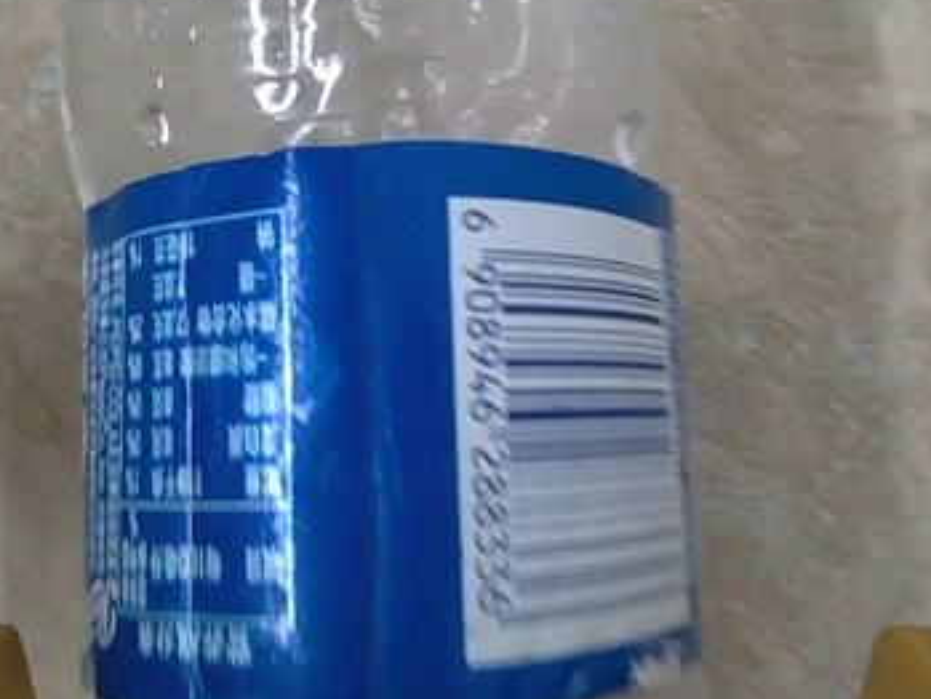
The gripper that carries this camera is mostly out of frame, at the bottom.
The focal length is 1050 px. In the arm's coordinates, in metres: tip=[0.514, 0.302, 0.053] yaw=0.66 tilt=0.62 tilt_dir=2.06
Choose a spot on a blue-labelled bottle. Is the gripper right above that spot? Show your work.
Blue-labelled bottle: pixel (380, 382)
Going straight down, the gripper lands at: (446, 674)
Gap right in the picture ≈ -0.007 m
Gap up in the picture ≈ 0.025 m
Picture right, in the arm's axes = (cos(yaw), sin(yaw)) = (cos(0.66), sin(0.66)) = (0.790, 0.613)
Picture up, in the arm's axes = (-sin(yaw), cos(yaw)) = (-0.613, 0.790)
Move = gap right × picture right + gap up × picture up = -0.007 × (0.790, 0.613) + 0.025 × (-0.613, 0.790) = (-0.021, 0.015) m
New position = tip + move = (0.514, 0.302) + (-0.021, 0.015) = (0.493, 0.317) m
Distance to move = √((-0.021)² + 0.015²) = 0.026 m
Lined up (within 0.02 m)? 0.026 ≥ 0.02, so no
